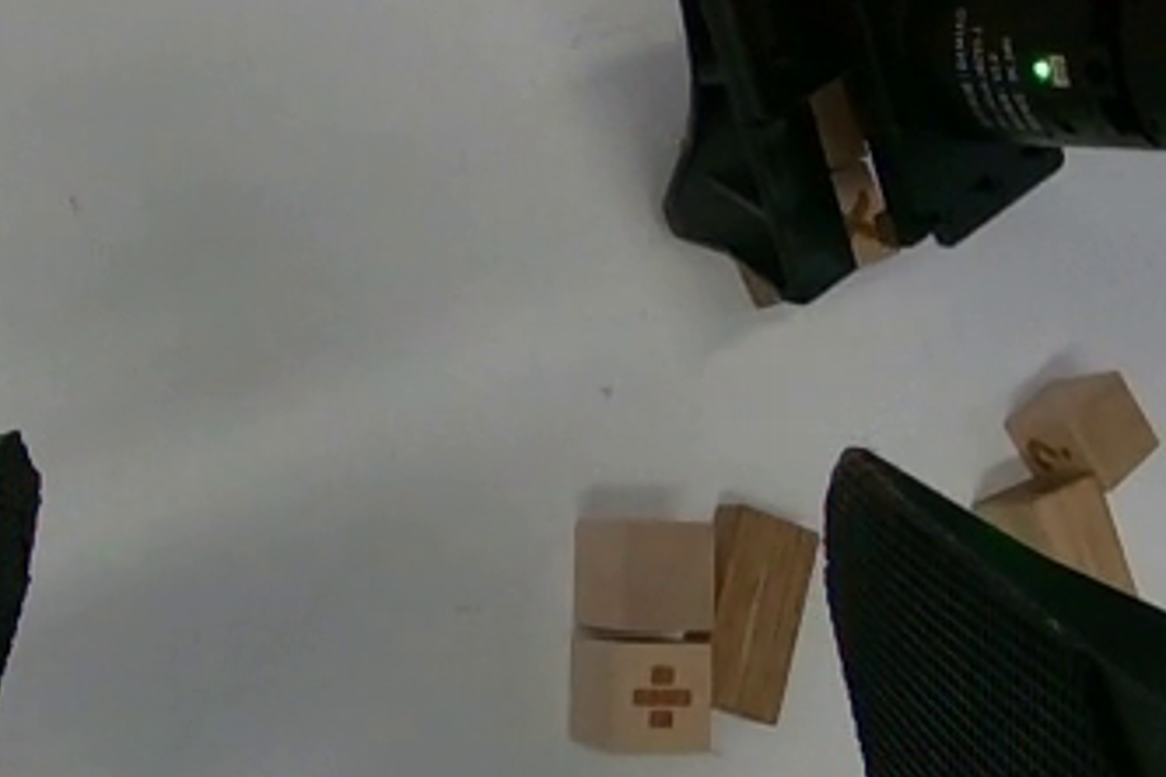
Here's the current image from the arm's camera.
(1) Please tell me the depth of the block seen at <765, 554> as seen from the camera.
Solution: Maybe 41.1 cm.
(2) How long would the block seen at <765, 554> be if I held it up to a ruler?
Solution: 5.9 cm.
